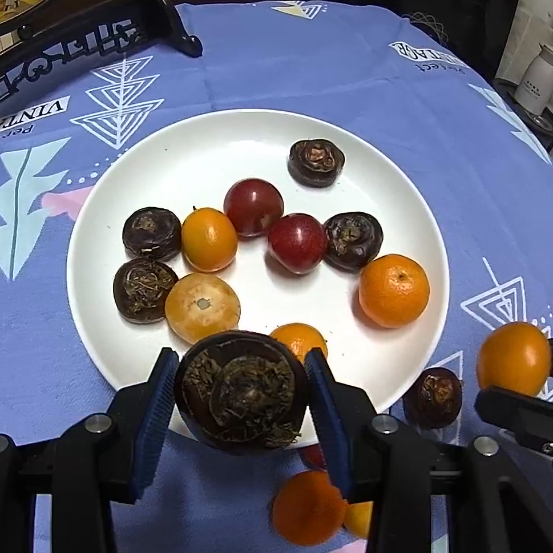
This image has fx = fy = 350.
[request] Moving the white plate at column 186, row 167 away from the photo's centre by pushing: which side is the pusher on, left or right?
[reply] right
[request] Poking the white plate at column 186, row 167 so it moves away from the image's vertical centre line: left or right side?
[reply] right
